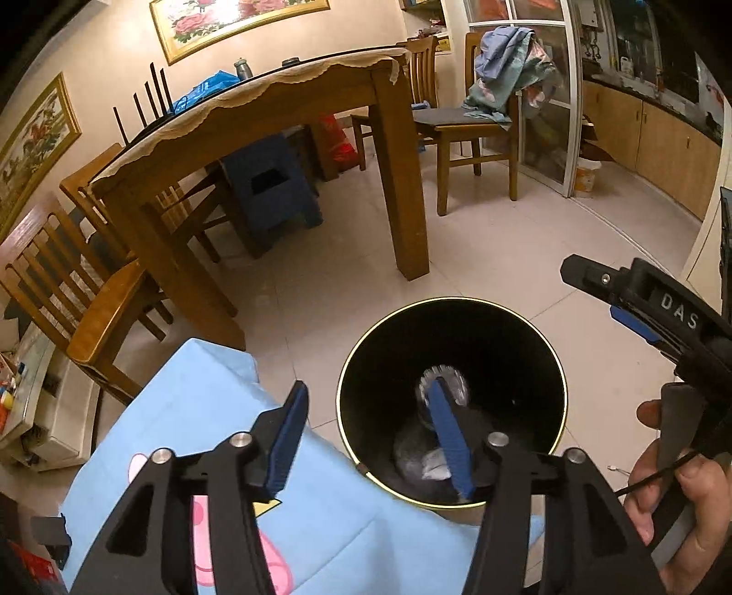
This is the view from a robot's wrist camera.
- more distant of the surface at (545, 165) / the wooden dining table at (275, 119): The surface at (545, 165).
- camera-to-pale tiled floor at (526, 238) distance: 1028 millimeters.
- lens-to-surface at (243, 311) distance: 1095 millimeters.
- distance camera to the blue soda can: Not visible.
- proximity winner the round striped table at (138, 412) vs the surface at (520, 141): Not in view.
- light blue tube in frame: Nope.
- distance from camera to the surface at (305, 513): 185 millimeters.
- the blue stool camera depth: 1156 millimeters.
